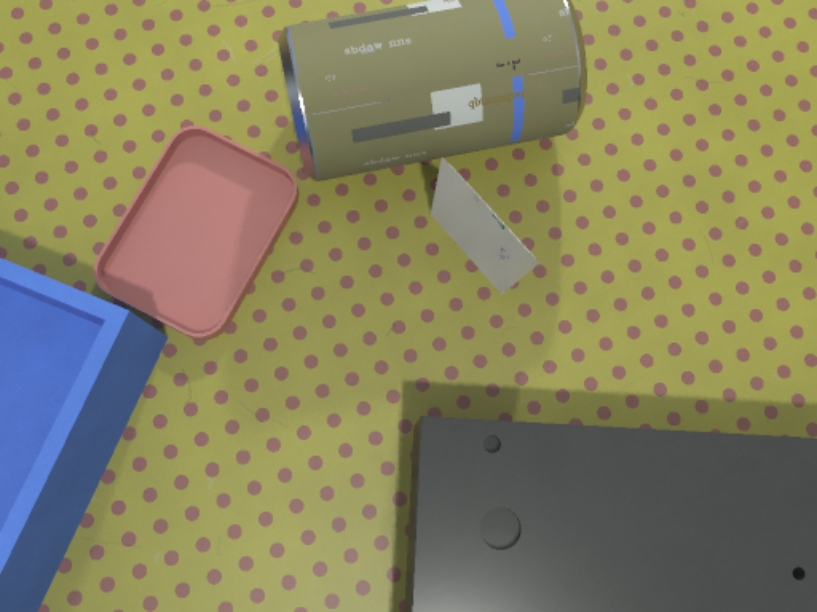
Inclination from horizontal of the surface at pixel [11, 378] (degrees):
0
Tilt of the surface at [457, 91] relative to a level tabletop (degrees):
36
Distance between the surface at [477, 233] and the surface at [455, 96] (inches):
2
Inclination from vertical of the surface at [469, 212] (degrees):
0
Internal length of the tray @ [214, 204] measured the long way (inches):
3
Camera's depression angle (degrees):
78
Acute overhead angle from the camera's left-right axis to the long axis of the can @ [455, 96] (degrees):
12
